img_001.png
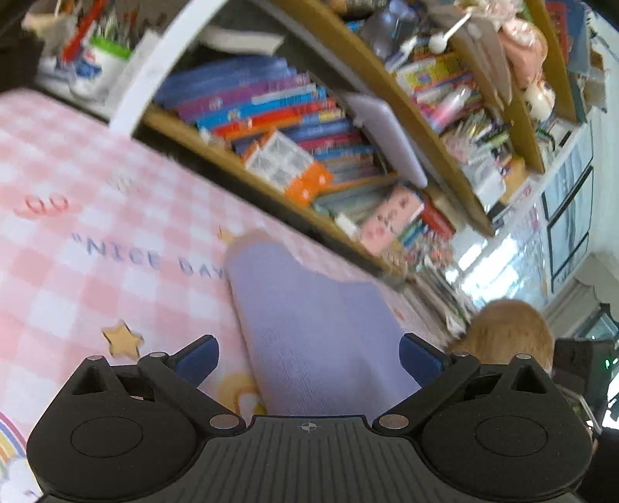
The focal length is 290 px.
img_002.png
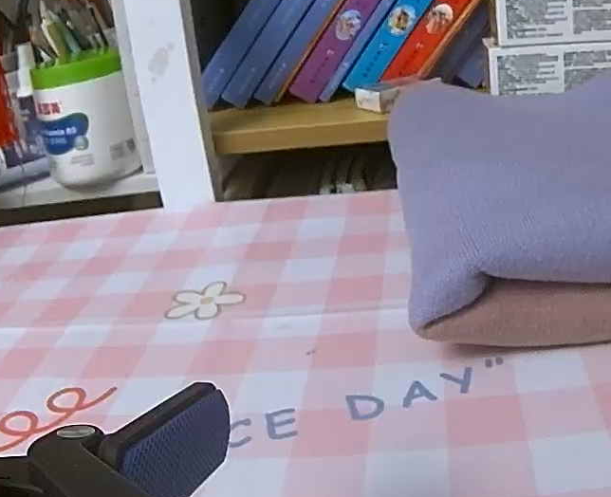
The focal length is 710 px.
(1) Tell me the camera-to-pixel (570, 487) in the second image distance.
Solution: 0.192 m
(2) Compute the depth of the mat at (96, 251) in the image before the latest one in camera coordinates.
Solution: 0.165 m
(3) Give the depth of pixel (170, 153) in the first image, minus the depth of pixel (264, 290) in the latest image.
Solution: 0.064 m
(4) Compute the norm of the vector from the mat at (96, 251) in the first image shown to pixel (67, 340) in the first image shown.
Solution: 0.080 m
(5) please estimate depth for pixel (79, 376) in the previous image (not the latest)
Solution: 0.066 m
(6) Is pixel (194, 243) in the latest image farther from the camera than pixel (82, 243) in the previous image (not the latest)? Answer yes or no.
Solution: yes
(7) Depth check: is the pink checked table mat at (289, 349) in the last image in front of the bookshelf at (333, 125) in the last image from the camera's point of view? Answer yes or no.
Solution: yes
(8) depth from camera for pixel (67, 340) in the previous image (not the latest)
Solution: 0.108 m
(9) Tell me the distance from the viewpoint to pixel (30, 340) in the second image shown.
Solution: 0.338 m
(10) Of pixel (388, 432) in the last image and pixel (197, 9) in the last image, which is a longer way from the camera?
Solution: pixel (197, 9) in the last image
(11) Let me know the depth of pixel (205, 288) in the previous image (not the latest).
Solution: 0.230 m
